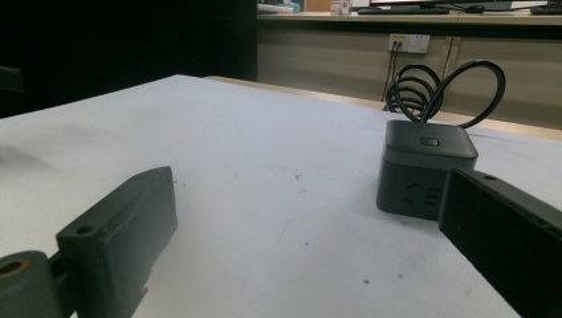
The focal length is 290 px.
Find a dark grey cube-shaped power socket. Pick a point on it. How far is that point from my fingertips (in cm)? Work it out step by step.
Where the fingertips would meet: pixel (303, 175), depth ≈ 11.2 cm
Dark grey cube-shaped power socket: pixel (428, 149), depth ≈ 19.9 cm
Forward = object depth - fingertip depth = 19.9 - 11.2 = 8.7 cm
Right of the fingertips ≈ 9.4 cm
Down from the fingertips ≈ -1.3 cm
Total distance = sqrt(forward^2 + right^2 + down^2) = sqrt(8.7^2 + 9.4^2 + (-1.3)^2) = 12.9 cm
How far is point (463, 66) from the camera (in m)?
0.299
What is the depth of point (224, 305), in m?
0.163
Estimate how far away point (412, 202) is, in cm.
21.5
